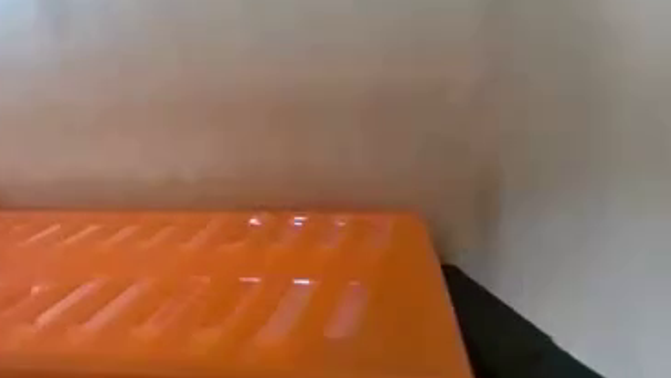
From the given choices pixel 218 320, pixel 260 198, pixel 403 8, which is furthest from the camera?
pixel 260 198

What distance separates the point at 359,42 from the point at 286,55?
12 millimetres

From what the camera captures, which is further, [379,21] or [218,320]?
[379,21]

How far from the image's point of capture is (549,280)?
108 mm

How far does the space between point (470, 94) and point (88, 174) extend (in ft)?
0.234

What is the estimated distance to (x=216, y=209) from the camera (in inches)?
4.47

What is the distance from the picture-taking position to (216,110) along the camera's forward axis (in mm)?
102

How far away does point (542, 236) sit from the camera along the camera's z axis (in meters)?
0.104

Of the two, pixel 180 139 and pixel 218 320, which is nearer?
pixel 218 320

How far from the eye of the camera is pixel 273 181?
10.8 cm

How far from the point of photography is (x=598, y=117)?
0.302ft

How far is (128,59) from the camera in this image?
10.1 cm

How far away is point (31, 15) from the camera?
0.100 metres

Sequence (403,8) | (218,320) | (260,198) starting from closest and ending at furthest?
(218,320) < (403,8) < (260,198)

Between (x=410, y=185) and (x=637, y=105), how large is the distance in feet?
0.130

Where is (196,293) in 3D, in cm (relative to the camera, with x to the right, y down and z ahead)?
(-1.7, 1.3, 7.6)

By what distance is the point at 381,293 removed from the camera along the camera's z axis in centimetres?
7.6

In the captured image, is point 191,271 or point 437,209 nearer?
point 191,271

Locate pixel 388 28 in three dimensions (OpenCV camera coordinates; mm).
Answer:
(8, -25, 91)

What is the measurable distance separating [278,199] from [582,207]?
0.055 meters

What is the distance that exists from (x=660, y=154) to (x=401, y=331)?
58mm

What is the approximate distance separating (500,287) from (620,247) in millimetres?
23

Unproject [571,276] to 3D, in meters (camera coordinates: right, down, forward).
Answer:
(0.044, 0.017, 0.107)
